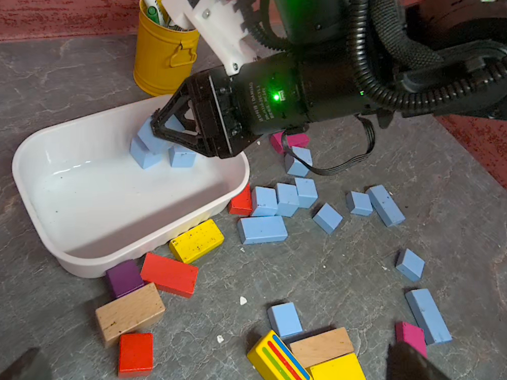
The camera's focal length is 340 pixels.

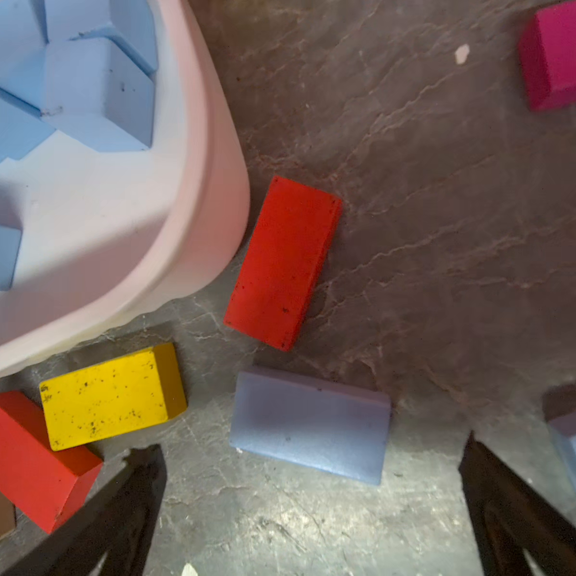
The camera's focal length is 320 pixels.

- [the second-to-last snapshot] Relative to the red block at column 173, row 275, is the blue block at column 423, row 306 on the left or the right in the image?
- right
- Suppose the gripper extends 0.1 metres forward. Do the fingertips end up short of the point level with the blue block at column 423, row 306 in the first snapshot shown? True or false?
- true
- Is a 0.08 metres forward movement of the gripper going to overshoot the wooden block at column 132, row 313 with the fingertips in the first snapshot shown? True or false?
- false
